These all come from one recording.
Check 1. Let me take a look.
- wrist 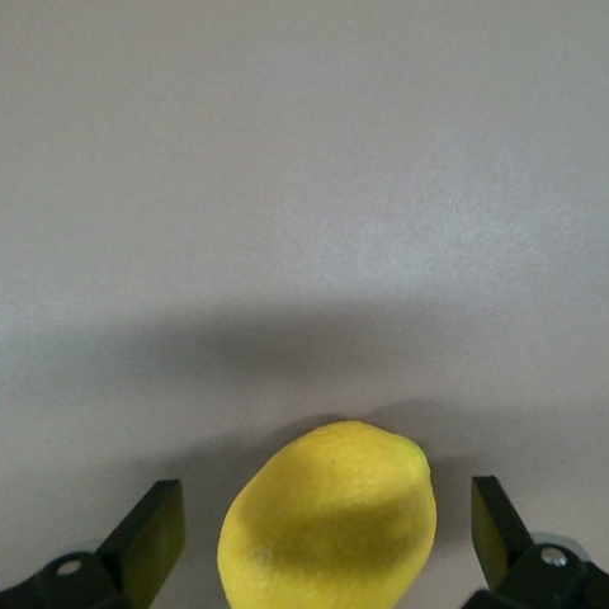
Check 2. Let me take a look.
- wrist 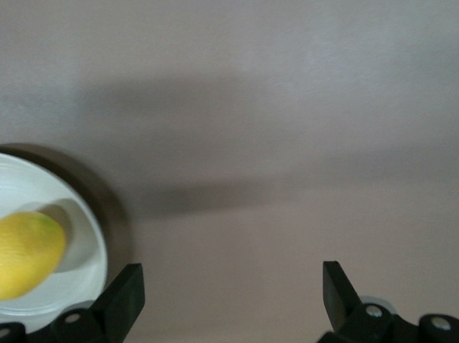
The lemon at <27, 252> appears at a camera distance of 0.254 m.
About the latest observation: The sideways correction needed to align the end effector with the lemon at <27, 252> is 0.178 m left.
